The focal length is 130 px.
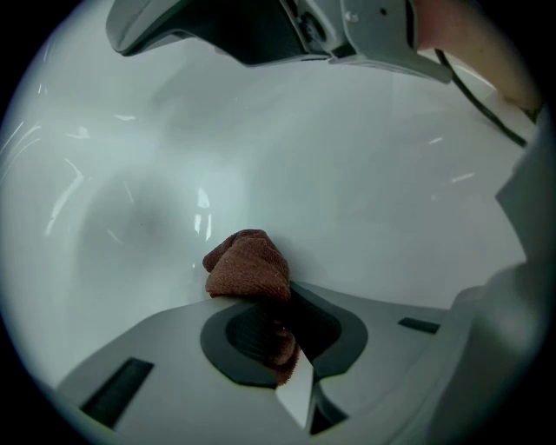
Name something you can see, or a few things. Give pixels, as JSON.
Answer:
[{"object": "reddish-brown cloth", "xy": [248, 265]}]

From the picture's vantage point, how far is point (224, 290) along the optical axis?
0.251ft
